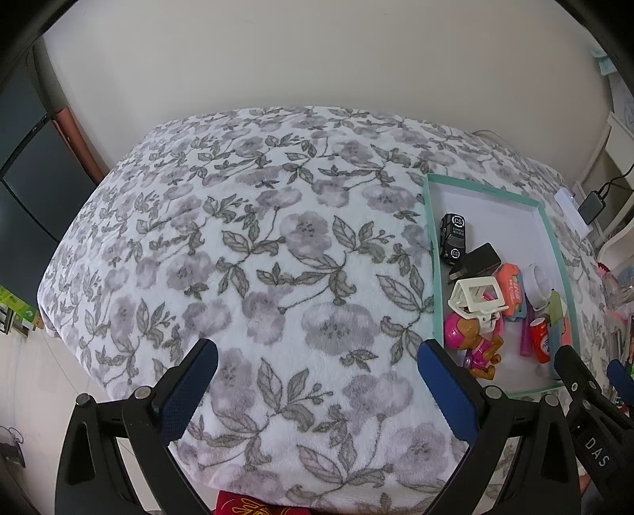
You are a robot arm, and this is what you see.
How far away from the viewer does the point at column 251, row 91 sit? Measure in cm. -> ~51.0 cm
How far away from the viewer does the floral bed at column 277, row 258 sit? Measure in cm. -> ~29.3 cm
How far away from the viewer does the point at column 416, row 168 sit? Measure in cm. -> ~35.3 cm
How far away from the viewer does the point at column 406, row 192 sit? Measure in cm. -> ~33.1 cm
